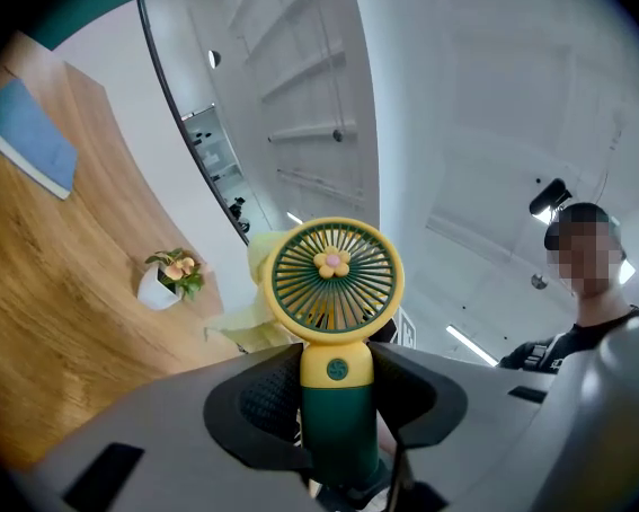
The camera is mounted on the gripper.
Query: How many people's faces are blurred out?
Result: One person's face is blurred out.
Query: Distance from camera to the point at (444, 262): does it exceed 4 feet?
Result: Yes
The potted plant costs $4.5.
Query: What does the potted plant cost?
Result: The potted plant costs $4.5.
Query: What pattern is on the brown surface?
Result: It has a wood grain pattern.
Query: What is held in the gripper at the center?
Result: A yellow and green handheld fan
Query: How far away does the small hand fan near (334, 291) sit from the point where this was shot?
Result: 0.3 feet
Query: Give me the depth of the point at (200, 149).
Result: 13.9 feet
